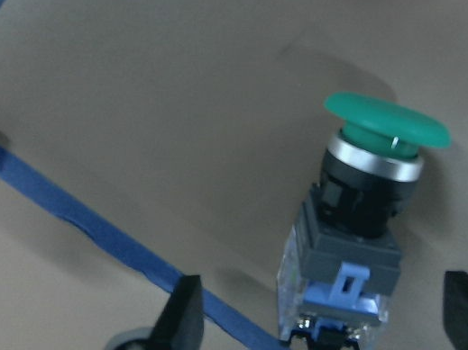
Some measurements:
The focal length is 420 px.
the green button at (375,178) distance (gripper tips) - 6.3 cm
